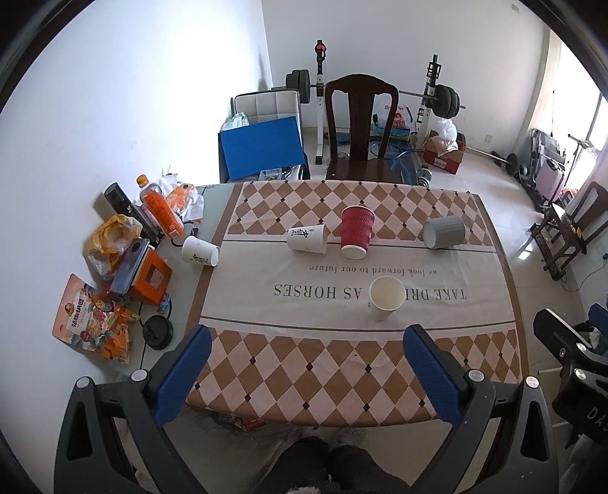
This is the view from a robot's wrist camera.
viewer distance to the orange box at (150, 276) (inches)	19.7
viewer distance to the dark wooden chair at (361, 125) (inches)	46.7
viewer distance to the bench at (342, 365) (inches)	17.4
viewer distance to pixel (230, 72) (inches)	40.6
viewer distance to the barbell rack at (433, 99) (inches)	58.3
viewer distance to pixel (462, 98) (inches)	63.7
